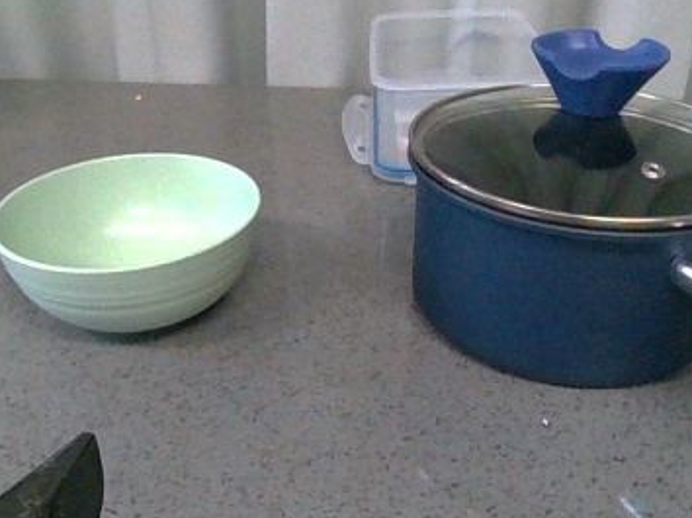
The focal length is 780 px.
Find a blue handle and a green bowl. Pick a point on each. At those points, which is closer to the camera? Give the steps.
Blue handle: pixel (597, 77), depth ≈ 33.4 cm
Green bowl: pixel (122, 243), depth ≈ 44.0 cm
Depths: 33.4 < 44.0
Closer to the camera: blue handle
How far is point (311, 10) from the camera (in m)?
0.715
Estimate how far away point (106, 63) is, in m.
0.769
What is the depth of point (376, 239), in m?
0.479
